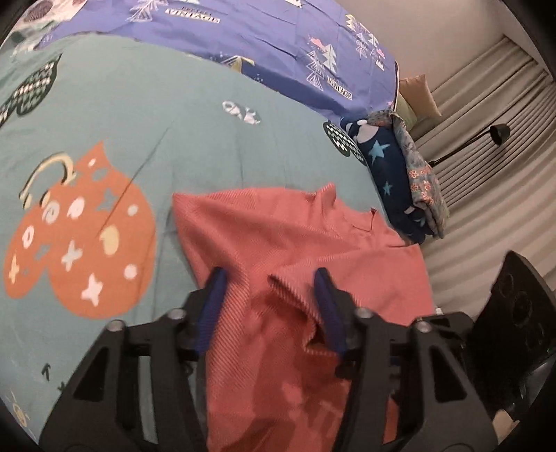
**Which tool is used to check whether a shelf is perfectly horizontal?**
A spirit level

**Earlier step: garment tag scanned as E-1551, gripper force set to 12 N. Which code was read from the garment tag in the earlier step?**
E-1551

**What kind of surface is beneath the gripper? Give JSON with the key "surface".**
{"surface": "patterned fabric, like a bedspread"}

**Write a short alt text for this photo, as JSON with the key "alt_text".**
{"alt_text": "A black robot gripper over a crumpled reddish cloth on colourful printed fabric, with a pale curtain behind"}

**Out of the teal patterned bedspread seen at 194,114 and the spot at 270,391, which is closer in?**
I'd say the spot at 270,391.

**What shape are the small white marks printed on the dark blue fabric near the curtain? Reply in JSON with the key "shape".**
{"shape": "star"}

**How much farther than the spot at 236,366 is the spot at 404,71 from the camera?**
Depth difference is 885 millimeters.

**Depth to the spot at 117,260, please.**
The depth is 100 millimeters.

